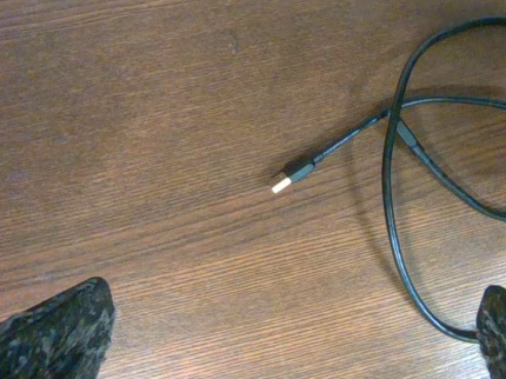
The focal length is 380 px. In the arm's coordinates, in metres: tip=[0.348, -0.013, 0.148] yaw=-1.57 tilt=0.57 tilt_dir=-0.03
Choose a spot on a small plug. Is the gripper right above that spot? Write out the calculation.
Small plug: pixel (298, 168)
Spot straight below the gripper: (297, 247)
Gap right in the picture ≈ 0.000 m
Gap up in the picture ≈ 0.051 m
Picture right, in the arm's axes = (cos(yaw), sin(yaw)) = (cos(-1.57), sin(-1.57)) = (0.001, -1.000)
Picture up, in the arm's axes = (-sin(yaw), cos(yaw)) = (1.000, 0.001)
Move = gap right × picture right + gap up × picture up = 0.000 × (0.001, -1.000) + 0.051 × (1.000, 0.001) = (0.051, 0.000) m
New position = tip + move = (0.348, -0.013) + (0.051, 0.000) = (0.399, -0.013) m
Distance to move = √(0.051² + 0.000²) = 0.051 m
Lined up (within 0.02 m)? 0.051 ≥ 0.02, so no
